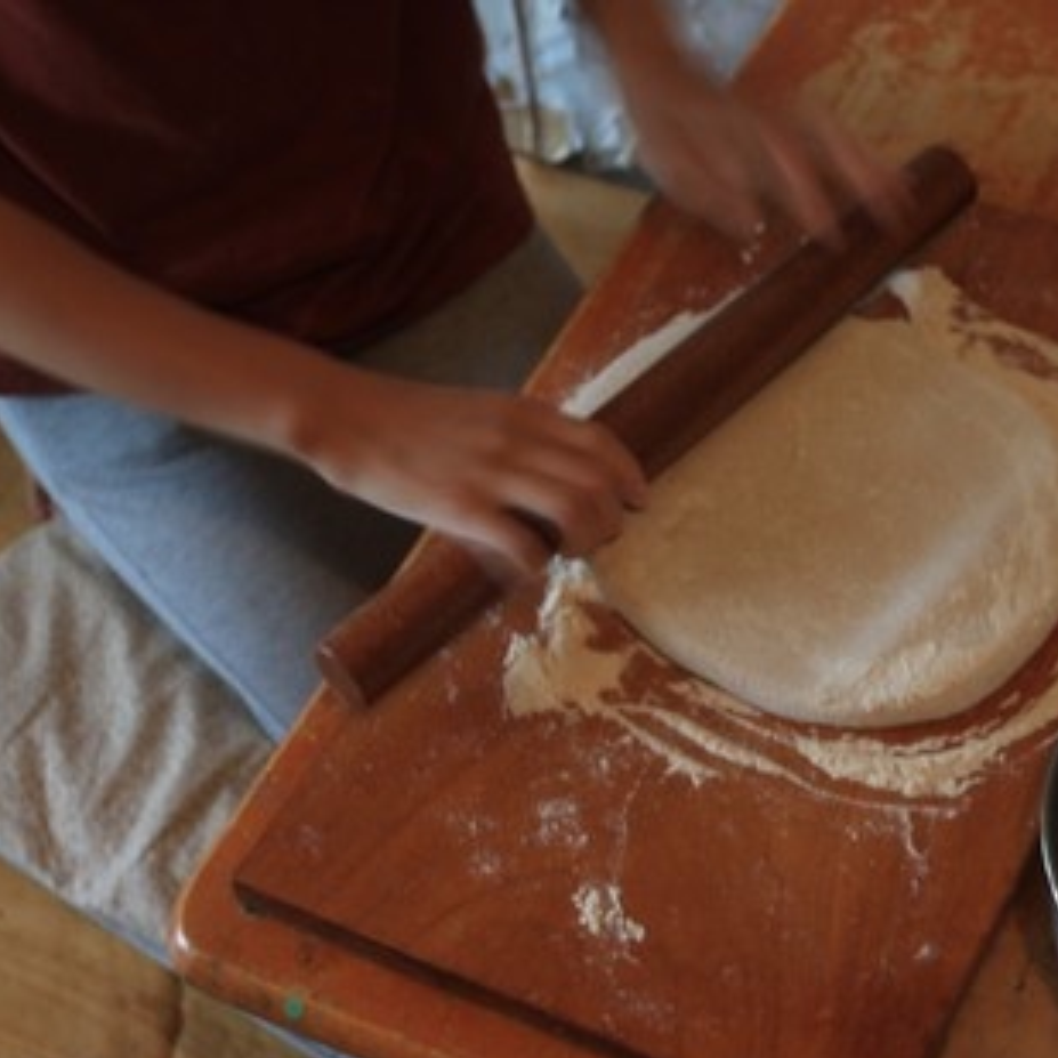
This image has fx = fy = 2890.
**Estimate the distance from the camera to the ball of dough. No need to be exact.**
Roughly 1.3 m from the viewpoint.

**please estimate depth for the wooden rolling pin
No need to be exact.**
1.3 m from the camera.

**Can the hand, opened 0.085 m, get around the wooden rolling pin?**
Yes

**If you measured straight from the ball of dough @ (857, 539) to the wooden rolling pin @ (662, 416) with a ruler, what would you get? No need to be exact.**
It comes to 0.1 m.

